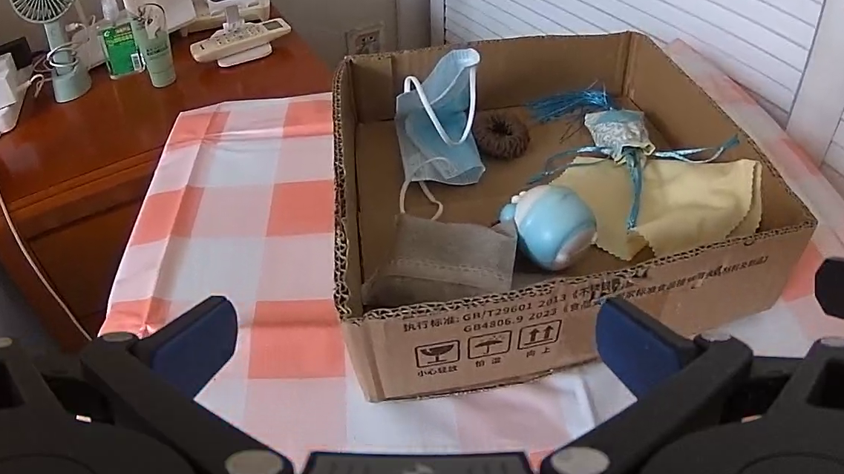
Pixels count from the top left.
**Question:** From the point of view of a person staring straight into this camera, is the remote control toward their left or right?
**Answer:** Right.

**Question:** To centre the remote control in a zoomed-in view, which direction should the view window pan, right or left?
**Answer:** Left.

